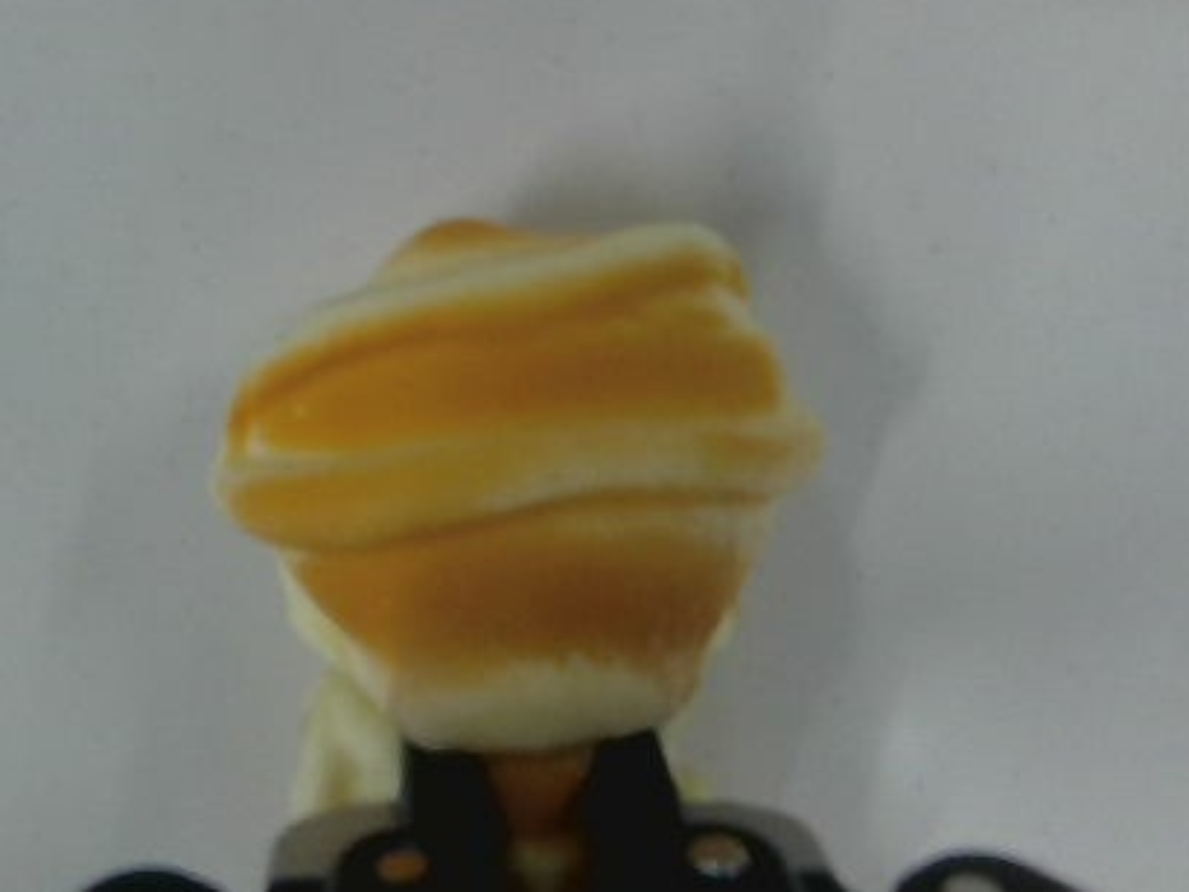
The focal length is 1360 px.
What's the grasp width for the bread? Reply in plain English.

Probably around 54 millimetres.

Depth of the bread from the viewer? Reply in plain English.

I'd estimate 125 millimetres.

